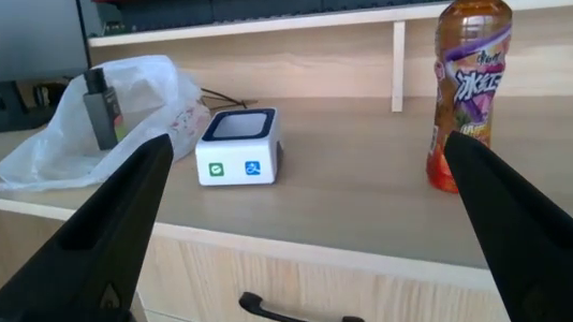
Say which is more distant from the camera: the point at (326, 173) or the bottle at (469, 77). the point at (326, 173)
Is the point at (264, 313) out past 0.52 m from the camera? no
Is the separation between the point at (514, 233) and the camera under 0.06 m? no
